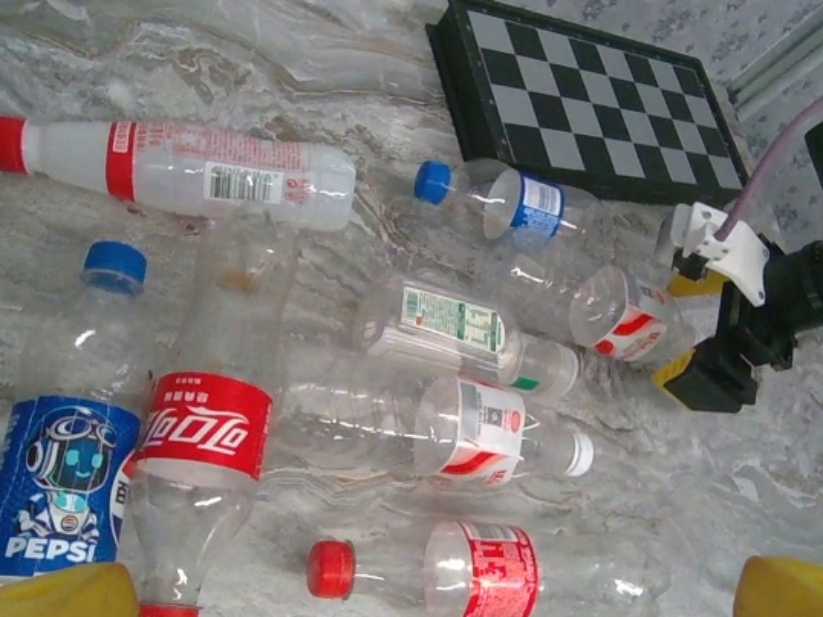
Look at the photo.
The blue-capped bottle seen at x=54, y=516 is not as close as the red-labelled bottle seen at x=204, y=437 to which side edge of the photo, right or left?
Answer: right
In a left-right mirrored copy of the photo, which side of the red-labelled bottle seen at x=204, y=437 is the blue-capped bottle seen at x=54, y=516 on, left or right?
Answer: right
